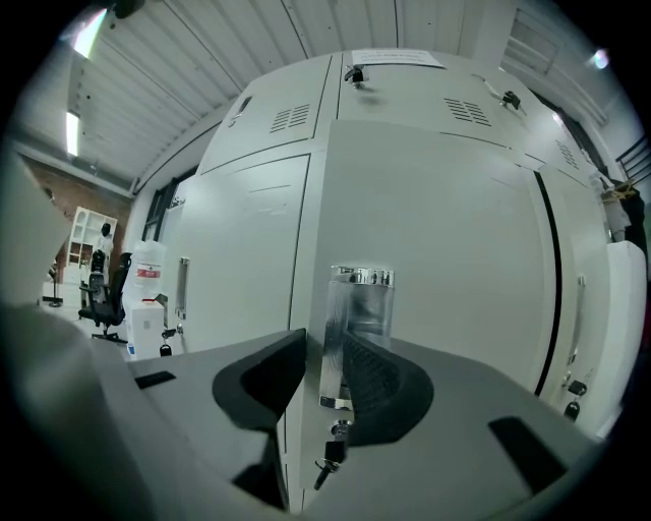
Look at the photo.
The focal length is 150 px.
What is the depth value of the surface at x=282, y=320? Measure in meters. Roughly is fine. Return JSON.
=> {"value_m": 0.15}
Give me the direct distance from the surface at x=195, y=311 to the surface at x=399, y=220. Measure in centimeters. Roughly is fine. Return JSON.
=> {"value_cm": 31}
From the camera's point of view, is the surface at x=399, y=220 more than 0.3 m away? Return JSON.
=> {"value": false}
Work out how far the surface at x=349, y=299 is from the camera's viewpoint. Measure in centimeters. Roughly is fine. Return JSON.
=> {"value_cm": 12}
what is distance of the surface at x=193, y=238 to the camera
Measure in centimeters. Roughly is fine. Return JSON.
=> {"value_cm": 22}
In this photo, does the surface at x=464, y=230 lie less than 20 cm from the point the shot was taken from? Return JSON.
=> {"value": true}
